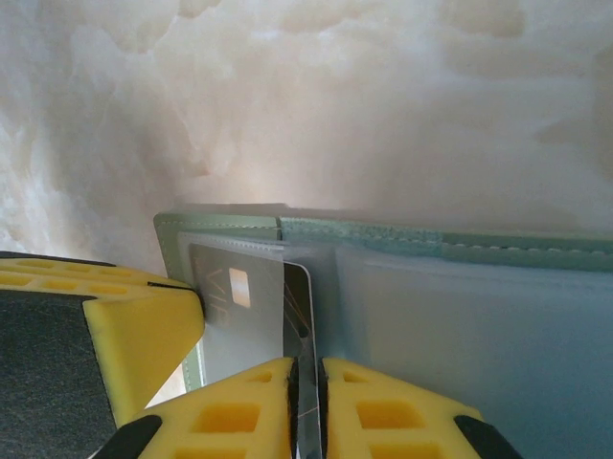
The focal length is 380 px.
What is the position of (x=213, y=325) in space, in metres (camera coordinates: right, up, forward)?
(-0.032, -0.031, 0.127)

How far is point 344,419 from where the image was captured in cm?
6.3

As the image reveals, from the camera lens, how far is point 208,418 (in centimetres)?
6.9

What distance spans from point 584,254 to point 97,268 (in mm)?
137

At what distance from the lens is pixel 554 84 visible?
2.38 inches

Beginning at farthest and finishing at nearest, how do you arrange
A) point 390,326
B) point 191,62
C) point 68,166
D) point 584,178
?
point 68,166, point 191,62, point 390,326, point 584,178

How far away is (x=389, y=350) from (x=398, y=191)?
0.116ft

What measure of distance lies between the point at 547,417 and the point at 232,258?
0.273ft

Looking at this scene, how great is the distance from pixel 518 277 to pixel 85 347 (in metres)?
0.096

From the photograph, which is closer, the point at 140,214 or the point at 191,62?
the point at 191,62

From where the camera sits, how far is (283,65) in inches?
3.52

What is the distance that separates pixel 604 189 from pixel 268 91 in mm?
73

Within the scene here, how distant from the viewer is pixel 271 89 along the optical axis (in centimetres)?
9.3

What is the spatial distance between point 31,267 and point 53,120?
82 mm

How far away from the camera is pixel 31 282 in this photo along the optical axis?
0.102 metres

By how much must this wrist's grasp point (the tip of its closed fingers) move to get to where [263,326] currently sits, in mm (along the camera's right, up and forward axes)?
(-13, 9, 14)

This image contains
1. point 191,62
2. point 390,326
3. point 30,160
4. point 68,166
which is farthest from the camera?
point 30,160

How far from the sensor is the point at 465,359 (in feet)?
0.241

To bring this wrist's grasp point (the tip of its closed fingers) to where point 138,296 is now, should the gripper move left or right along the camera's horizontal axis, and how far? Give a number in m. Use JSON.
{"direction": "left", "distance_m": 0.046}

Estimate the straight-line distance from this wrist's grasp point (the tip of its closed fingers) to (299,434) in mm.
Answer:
26

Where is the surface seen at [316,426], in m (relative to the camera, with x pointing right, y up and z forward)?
(0.003, -0.053, 0.102)

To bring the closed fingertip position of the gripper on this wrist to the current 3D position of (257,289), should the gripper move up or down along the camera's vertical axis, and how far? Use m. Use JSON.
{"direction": "up", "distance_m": 0.020}

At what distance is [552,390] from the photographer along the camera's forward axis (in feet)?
0.216

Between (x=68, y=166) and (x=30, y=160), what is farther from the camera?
(x=30, y=160)

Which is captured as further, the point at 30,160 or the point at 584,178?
the point at 30,160

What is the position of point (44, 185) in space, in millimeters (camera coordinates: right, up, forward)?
(-135, 25, 192)

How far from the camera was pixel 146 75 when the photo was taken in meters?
0.120
